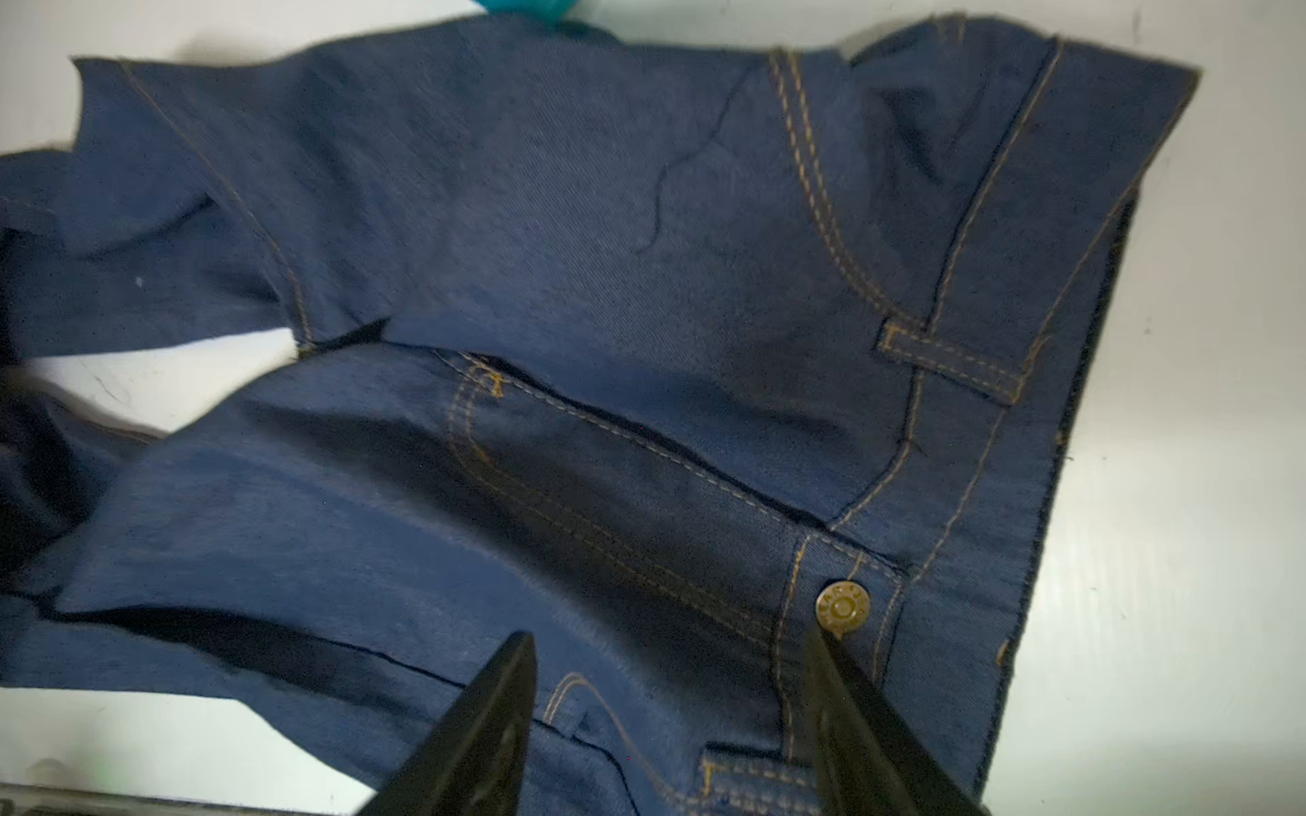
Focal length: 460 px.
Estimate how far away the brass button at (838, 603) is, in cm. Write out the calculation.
Physical size ≈ 2.0 cm
Endpoints: (824, 589), (861, 626)
Size in pixels = √((861 − 824)² + (626 − 589)²) = 52 px
Distance = focal length × physical size / size in pixels = 460 × 2.0 / 52 = 17.7 cm
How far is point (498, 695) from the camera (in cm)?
7.4
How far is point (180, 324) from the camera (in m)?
0.276
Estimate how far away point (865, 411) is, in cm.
16.3
